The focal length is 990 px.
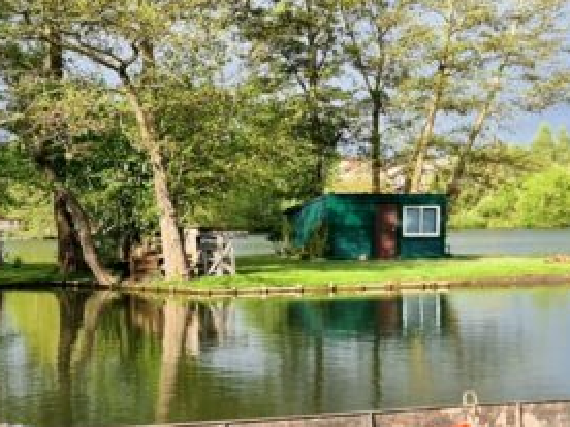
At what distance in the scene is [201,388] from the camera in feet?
65.5

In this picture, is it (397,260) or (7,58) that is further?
(397,260)

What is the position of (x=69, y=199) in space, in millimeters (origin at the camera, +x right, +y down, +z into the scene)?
(-9449, -669, 42677)

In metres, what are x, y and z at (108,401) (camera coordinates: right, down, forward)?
(-3.45, 3.69, 18.97)

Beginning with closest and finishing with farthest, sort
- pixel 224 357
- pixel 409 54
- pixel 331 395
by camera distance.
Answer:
pixel 331 395
pixel 224 357
pixel 409 54

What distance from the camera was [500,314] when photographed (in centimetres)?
3267

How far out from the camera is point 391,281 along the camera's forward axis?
4144 centimetres

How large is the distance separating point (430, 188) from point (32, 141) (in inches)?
1340

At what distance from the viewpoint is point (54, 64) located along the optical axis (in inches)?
1582

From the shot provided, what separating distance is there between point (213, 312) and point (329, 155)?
85.0 feet

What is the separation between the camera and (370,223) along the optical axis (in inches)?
2066

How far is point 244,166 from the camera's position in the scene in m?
43.7

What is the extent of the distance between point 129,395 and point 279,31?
104ft

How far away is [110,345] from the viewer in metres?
26.3

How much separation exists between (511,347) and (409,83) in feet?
105

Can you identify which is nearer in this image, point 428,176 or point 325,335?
point 325,335

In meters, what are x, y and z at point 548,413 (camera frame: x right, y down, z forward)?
(3.32, 2.56, 12.96)

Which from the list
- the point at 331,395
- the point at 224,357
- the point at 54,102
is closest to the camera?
the point at 331,395

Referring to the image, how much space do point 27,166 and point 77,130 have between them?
813 centimetres

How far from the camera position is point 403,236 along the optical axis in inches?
2094

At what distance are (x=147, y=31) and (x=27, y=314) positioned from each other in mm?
10993

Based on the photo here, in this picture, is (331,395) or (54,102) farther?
(54,102)

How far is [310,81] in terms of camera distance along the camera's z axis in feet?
186
